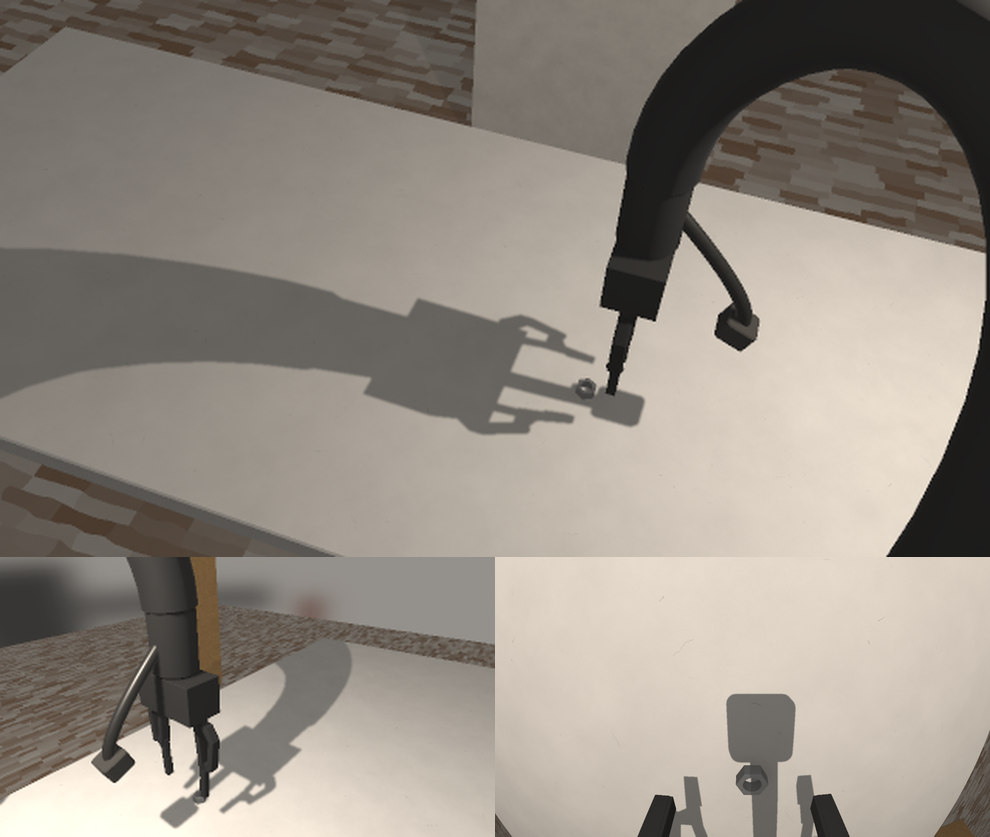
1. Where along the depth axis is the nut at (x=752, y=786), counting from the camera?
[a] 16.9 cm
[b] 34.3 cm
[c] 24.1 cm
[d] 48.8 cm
[a] 16.9 cm
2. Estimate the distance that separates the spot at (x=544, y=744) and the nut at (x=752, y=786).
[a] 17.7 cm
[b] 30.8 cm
[a] 17.7 cm
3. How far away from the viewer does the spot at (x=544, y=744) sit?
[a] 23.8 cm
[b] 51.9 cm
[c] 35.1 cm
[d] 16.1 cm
[d] 16.1 cm
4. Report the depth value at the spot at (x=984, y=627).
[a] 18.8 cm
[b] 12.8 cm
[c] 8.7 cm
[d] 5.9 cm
[b] 12.8 cm
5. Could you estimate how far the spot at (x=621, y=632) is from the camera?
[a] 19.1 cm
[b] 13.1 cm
[b] 13.1 cm
